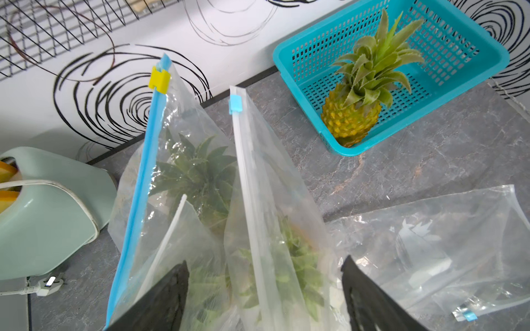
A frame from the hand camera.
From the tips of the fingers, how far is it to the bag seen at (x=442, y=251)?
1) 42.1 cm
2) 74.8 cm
1)
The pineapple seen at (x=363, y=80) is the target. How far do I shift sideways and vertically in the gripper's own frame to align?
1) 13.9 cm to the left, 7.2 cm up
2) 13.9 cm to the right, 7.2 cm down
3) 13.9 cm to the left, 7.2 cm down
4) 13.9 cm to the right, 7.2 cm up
4)
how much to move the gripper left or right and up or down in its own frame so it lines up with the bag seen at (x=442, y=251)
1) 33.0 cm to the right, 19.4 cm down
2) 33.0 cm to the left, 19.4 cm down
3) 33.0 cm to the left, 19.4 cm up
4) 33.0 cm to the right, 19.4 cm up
1)
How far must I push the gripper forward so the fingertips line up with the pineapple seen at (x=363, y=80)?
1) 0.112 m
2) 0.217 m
2)
